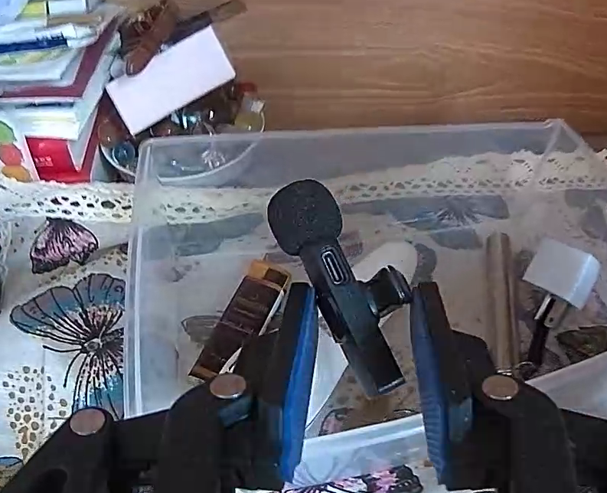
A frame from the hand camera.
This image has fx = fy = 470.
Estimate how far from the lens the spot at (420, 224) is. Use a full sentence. By my estimate, the spot at (420, 224) is 29.6 centimeters from the camera.
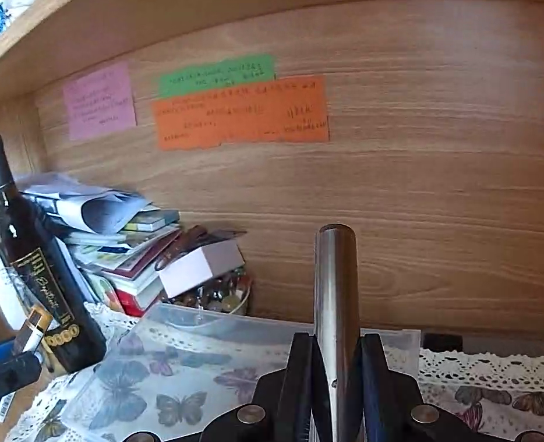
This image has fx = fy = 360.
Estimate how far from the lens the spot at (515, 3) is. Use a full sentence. By my estimate, the spot at (515, 3) is 20.2 centimeters from the camera.
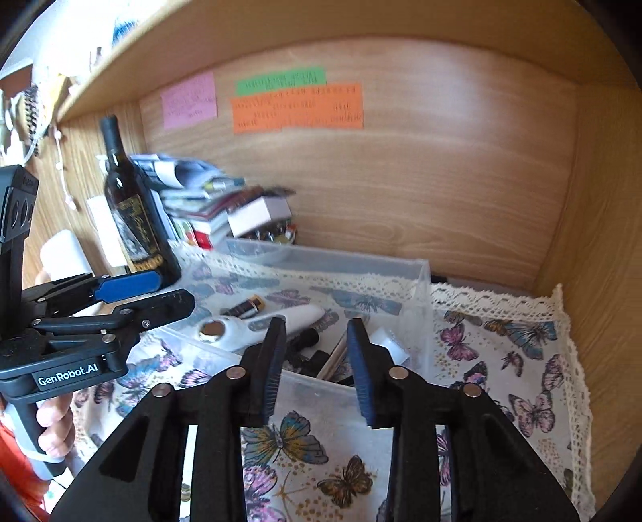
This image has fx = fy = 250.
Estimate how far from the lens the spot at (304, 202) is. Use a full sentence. By my estimate, the spot at (304, 202) is 38.1 centimeters from the camera.
